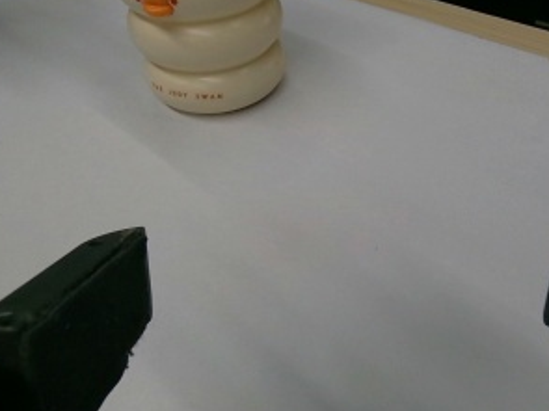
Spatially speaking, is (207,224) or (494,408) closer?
(494,408)

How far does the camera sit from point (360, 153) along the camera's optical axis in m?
0.255

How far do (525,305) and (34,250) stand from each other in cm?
25.0

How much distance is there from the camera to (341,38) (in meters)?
0.356

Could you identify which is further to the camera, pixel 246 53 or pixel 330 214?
pixel 246 53

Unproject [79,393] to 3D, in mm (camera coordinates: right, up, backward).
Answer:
(-32, -31, -68)

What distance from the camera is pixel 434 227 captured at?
8.32 inches

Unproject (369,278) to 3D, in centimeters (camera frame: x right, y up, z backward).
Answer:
(4.7, -3.6, -19.5)

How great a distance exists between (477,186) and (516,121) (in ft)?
0.244

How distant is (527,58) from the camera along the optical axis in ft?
1.030

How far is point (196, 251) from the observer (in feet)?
0.707

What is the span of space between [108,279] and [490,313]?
167 millimetres

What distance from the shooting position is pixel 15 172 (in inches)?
10.62

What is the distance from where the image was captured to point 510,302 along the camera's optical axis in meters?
0.179

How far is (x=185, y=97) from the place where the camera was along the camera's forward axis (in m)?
0.276

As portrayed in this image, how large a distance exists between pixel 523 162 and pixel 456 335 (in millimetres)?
130

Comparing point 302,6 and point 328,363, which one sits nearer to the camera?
point 328,363
